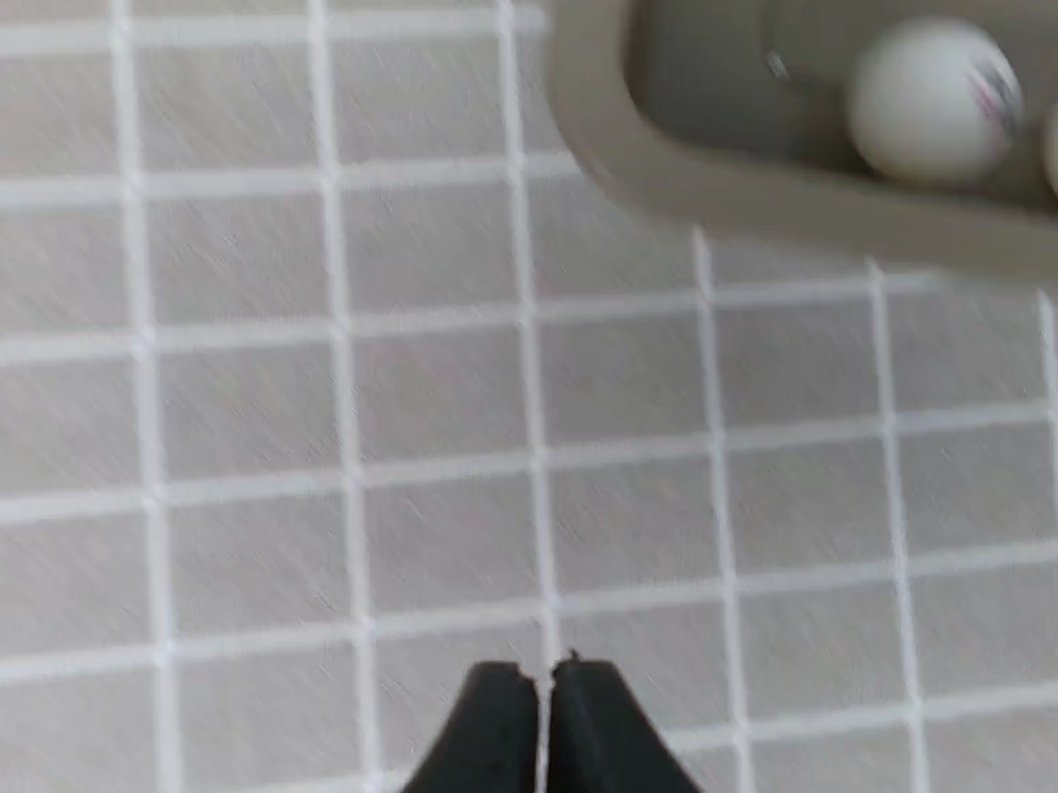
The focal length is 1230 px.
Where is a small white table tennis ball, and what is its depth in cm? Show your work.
Location: (931, 99)
Opposite edges: (846, 102), (1020, 102)
Apparent size = 1020 - 846 = 174 px
Actual size ~ 4.2 cm
Distance = focal length * actual size / apparent size = 1230 * 4.2 / 174 = 29.7 cm
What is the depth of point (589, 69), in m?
0.23
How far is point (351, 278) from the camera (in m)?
0.31
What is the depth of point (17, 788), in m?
0.29
